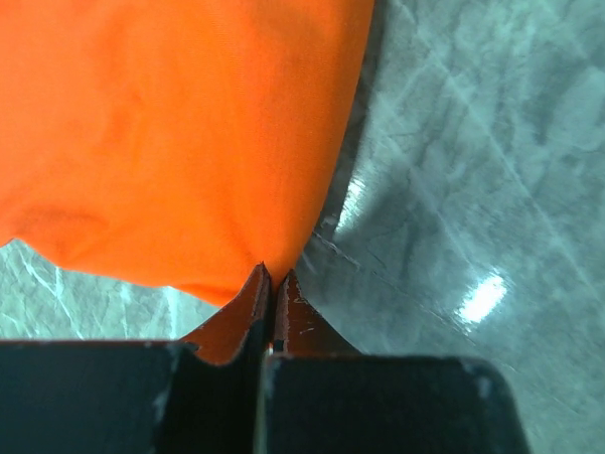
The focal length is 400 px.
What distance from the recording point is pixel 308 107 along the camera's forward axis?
142mm

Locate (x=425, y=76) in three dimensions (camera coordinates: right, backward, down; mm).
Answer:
(44, -141, -54)

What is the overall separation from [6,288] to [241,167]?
0.17m

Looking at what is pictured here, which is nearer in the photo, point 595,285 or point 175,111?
point 595,285

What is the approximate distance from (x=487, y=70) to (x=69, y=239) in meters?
0.20

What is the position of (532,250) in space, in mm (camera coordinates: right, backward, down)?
(81, -139, 8)

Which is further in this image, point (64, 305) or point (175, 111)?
point (64, 305)

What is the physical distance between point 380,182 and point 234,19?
0.269 ft

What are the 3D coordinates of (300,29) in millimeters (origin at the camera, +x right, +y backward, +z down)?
(-1, -139, -70)

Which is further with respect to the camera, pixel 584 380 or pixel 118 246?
pixel 118 246

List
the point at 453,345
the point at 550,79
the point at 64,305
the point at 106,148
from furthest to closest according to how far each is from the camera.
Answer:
the point at 64,305, the point at 106,148, the point at 453,345, the point at 550,79

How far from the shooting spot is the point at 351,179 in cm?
15.4

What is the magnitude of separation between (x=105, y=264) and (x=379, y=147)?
0.14m

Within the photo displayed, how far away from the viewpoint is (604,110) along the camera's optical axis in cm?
12.7

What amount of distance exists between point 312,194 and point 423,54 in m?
0.06

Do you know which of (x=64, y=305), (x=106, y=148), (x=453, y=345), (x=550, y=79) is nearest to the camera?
(x=550, y=79)

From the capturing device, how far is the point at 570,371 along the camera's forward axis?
14.1cm

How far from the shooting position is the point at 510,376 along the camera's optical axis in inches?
5.78

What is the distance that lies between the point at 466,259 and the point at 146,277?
0.14 m

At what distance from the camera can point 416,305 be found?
15.3 cm

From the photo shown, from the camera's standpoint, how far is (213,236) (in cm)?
16.8

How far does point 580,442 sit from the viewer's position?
143 mm

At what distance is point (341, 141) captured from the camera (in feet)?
0.49
